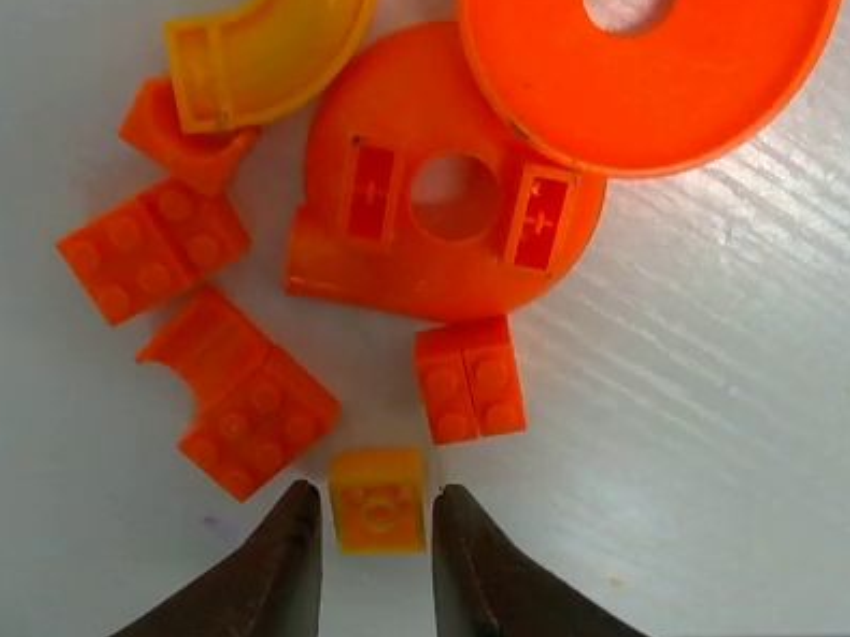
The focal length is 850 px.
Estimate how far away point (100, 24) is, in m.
0.128
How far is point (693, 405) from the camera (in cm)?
14.9
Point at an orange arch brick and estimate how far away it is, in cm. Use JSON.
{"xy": [244, 399], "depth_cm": 14.5}
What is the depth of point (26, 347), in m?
0.151
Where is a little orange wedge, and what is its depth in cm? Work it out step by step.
Location: (205, 164)
Opposite edges: (131, 105), (238, 165)
Apparent size = √((238 − 131)² + (165 − 105)²) = 123 px
True size ≈ 1.7 cm
Depth = focal length × true size ÷ apparent size = 850 × 1.7 ÷ 123 = 11.7 cm
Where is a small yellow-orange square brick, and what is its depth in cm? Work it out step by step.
Location: (377, 498)
Opposite edges: (377, 450), (377, 554)
Apparent size = 554 − 450 = 104 px
True size ≈ 1.9 cm
Depth = focal length × true size ÷ apparent size = 850 × 1.9 ÷ 104 = 15.5 cm
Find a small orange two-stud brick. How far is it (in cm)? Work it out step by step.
Location: (465, 377)
Opposite edges: (459, 327), (478, 437)
Apparent size = √((478 − 459)² + (437 − 327)²) = 112 px
True size ≈ 1.8 cm
Depth = focal length × true size ÷ apparent size = 850 × 1.8 ÷ 112 = 13.7 cm
